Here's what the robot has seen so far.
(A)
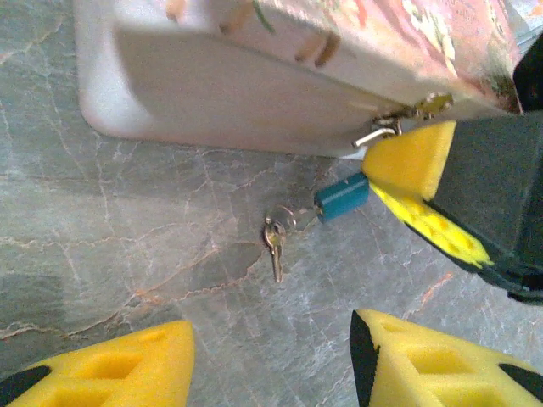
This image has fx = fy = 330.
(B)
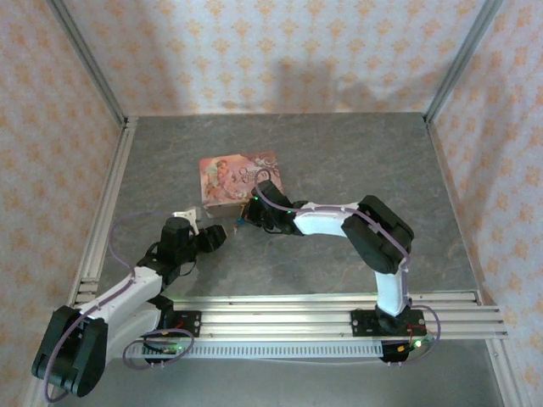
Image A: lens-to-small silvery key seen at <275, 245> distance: 6.6 inches.
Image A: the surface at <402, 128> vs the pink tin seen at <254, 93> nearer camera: The pink tin seen at <254, 93>.
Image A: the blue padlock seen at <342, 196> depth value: 6.3 inches.
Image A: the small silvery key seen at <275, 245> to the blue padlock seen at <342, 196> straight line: 1.6 inches.
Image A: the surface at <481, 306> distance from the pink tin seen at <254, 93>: 11.0 inches.
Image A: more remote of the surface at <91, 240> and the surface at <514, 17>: The surface at <514, 17>.
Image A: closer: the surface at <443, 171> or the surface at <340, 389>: The surface at <443, 171>.
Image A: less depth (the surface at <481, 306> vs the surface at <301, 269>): The surface at <301, 269>.
